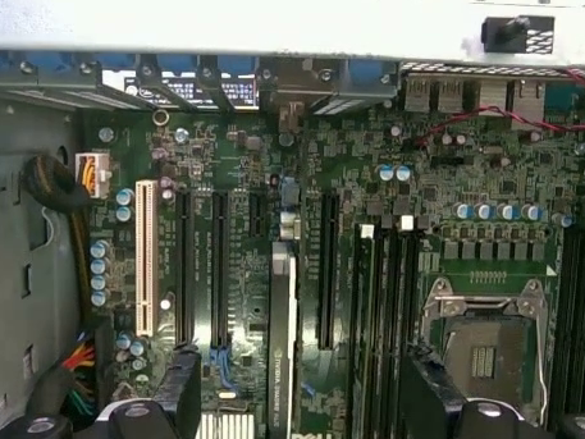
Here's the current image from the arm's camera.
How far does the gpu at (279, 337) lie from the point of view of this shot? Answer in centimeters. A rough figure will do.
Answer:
approx. 22 centimetres
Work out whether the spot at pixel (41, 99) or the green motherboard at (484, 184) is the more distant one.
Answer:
the green motherboard at (484, 184)
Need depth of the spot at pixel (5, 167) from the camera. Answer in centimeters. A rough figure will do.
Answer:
approx. 20 centimetres
